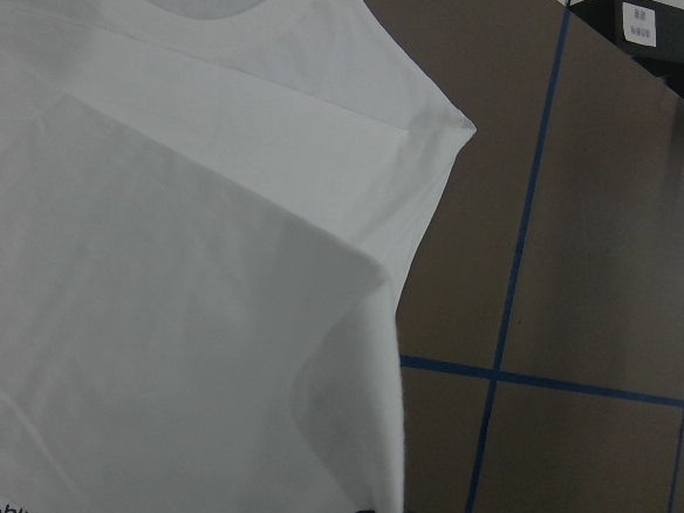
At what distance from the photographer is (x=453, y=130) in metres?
0.486

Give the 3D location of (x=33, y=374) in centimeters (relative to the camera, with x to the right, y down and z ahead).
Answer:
(-16.2, 6.2, 28.7)

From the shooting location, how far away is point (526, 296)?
1.843ft

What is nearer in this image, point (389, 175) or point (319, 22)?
point (319, 22)

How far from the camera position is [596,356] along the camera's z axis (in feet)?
2.075

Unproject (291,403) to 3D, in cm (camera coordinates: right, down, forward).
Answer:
(-1.9, 5.5, 20.6)

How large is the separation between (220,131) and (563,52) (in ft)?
1.315

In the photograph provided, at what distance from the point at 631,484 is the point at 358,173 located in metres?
0.558

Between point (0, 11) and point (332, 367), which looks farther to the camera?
point (0, 11)

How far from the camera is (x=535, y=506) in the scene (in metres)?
0.584

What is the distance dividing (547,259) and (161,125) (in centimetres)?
41.2

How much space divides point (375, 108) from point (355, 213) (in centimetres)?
9.0

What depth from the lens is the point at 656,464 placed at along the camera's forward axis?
0.716m

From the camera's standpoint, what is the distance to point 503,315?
0.543 m

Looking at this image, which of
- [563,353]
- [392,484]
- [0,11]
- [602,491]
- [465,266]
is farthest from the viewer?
[602,491]

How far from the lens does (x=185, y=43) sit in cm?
36.4

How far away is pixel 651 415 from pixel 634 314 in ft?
0.476

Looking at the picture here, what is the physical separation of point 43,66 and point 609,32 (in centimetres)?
67.5

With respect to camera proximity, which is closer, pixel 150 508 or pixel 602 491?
pixel 150 508

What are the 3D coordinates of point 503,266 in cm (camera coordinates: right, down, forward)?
(16.0, 1.0, 54.0)

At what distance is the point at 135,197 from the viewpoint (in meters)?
0.339

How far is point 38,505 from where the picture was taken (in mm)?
271

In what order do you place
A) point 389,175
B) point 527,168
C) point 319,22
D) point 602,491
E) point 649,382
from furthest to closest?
point 649,382
point 602,491
point 527,168
point 389,175
point 319,22
